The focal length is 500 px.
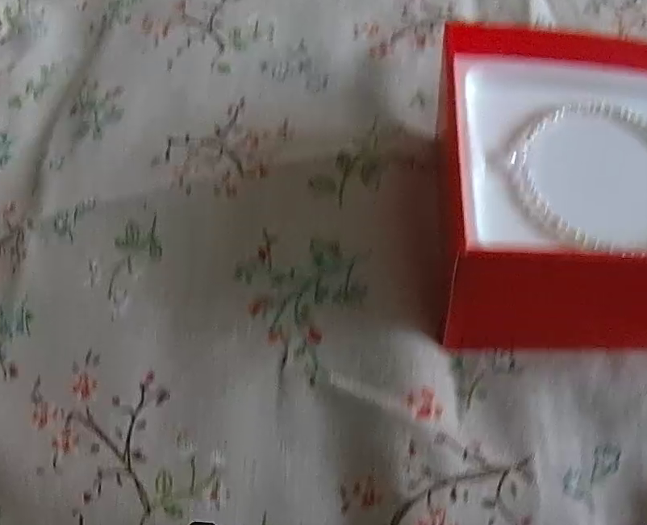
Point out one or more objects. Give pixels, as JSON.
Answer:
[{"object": "silver beaded bracelet", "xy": [599, 177]}]

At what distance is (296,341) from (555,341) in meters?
0.081

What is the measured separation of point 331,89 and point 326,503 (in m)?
0.164

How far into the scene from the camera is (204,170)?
230 mm

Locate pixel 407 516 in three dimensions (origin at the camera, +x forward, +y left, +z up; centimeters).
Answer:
(15.5, -2.2, -7.2)

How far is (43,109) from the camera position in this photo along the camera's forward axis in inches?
11.76

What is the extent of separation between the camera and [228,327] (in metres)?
0.195

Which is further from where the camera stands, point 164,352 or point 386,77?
point 386,77

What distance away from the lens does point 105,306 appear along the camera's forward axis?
0.211 m

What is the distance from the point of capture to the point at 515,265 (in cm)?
13.8

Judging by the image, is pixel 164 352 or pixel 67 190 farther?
pixel 67 190

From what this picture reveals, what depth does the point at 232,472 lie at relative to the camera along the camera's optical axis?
17.0 centimetres

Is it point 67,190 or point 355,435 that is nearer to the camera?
point 355,435

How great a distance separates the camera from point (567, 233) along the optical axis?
160mm

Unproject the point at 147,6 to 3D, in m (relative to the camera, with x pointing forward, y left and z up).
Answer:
(0.308, 0.105, 0.148)

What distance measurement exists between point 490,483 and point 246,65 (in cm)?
20.2

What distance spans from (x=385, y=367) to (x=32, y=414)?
13.0 cm

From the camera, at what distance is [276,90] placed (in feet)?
0.813
